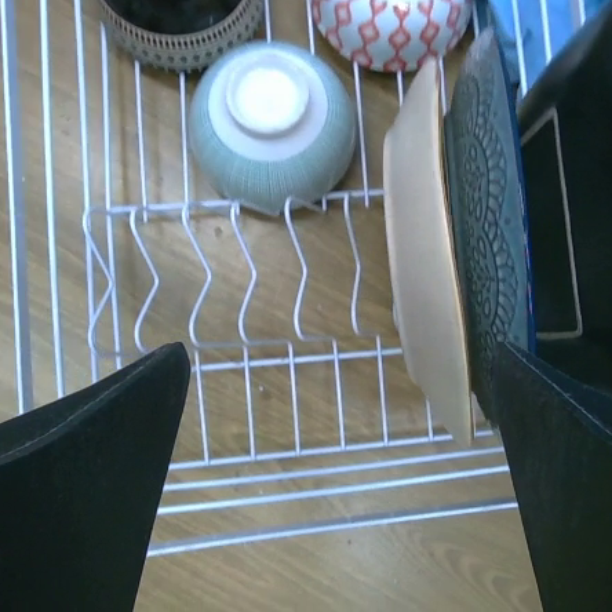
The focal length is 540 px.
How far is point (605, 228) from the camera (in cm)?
20.5
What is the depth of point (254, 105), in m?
0.308
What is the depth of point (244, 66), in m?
0.310
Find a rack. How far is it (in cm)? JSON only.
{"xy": [310, 433], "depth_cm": 37.8}
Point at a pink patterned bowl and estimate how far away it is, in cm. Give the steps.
Location: (393, 8)
Opposite edges: (312, 11), (470, 11)
Apparent size = 470 − 312 = 158 px
Real size ≈ 10.7 cm
Depth = focal length × real size / apparent size = 540 × 10.7 / 158 = 36.6 cm
